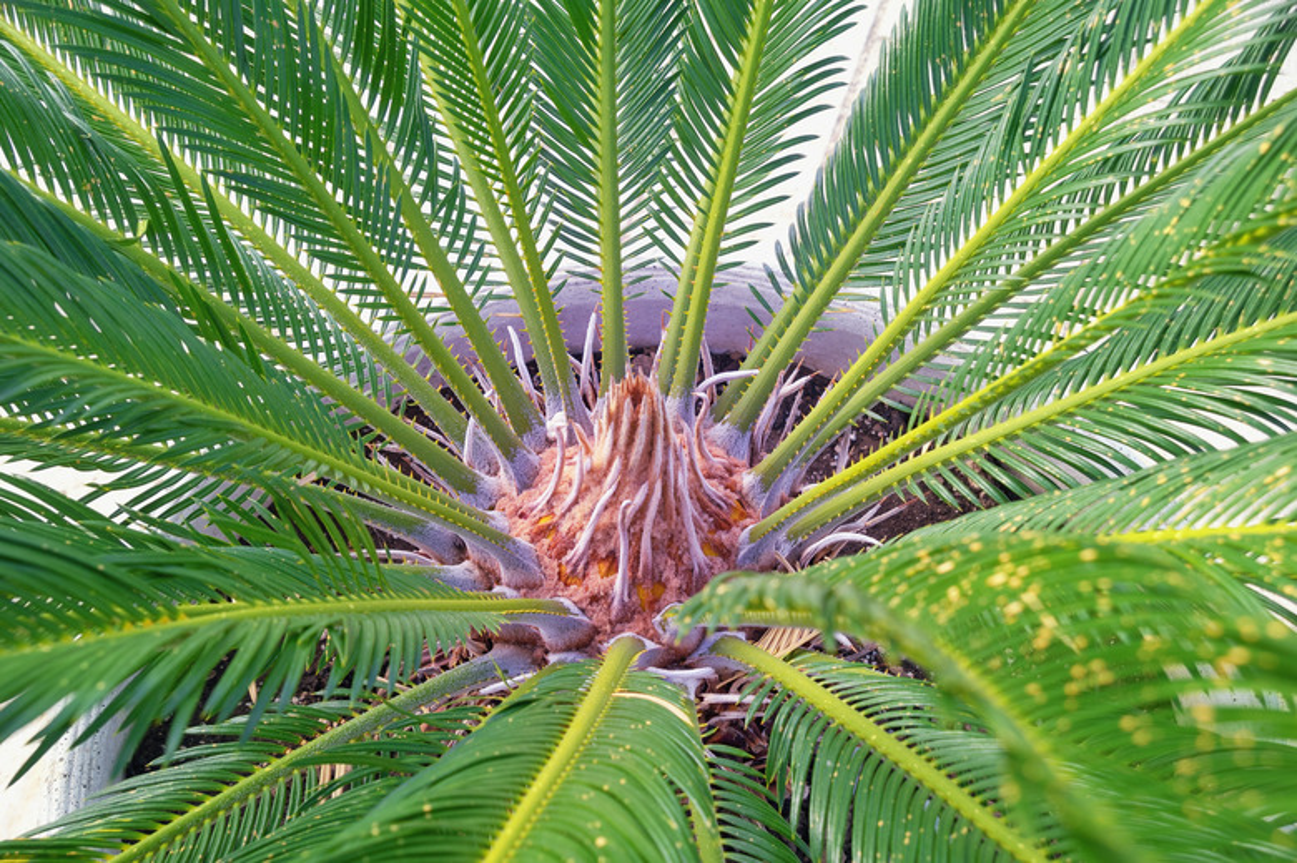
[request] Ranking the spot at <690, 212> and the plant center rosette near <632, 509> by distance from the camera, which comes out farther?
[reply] the spot at <690, 212>
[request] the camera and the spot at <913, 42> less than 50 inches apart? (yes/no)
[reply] yes
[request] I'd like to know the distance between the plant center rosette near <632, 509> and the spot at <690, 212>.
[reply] 9.3 inches
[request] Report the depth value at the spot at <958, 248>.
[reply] 28.8 inches
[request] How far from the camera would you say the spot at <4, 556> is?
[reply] 17.6 inches
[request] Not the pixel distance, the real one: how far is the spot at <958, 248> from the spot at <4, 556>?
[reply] 22.2 inches
